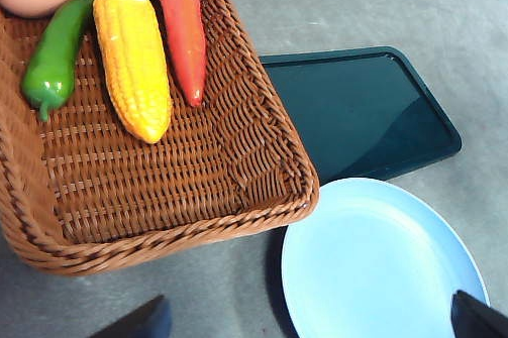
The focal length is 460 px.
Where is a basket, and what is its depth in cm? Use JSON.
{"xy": [185, 170], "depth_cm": 35.7}
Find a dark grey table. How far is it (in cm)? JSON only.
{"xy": [387, 12], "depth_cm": 64.2}
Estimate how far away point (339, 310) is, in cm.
36.7
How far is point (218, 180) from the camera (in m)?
0.368
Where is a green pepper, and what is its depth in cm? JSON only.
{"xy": [49, 57], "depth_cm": 31.8}
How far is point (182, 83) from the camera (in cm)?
37.8
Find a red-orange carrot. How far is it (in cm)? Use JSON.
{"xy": [181, 18], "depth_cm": 37.9}
